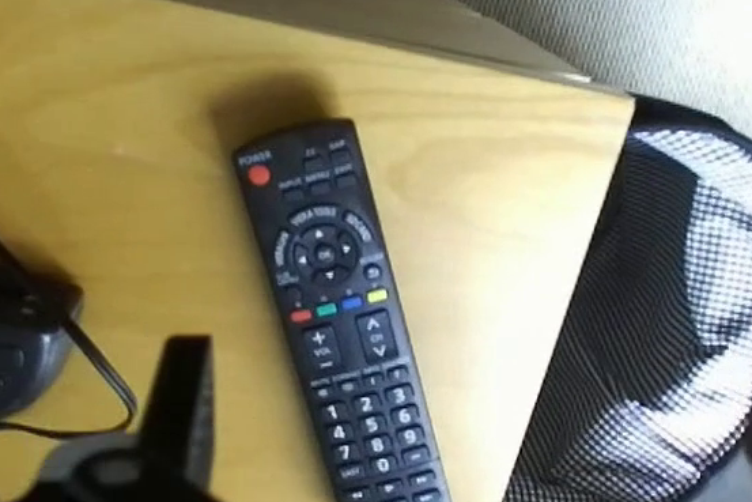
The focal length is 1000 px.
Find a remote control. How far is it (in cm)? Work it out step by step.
Position in the image: (347, 343)
Edge pixels: (292, 363), (407, 333)
Span in pixels = sqrt((407 - 292)**2 + (363 - 333)**2) = 119 px
Real span ~ 4.9 cm
Depth = focal length * real span / span in pixels = 1000 * 4.9 / 119 = 41.2 cm
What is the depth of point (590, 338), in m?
0.87
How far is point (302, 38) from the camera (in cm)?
39.4
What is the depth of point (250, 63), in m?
0.40
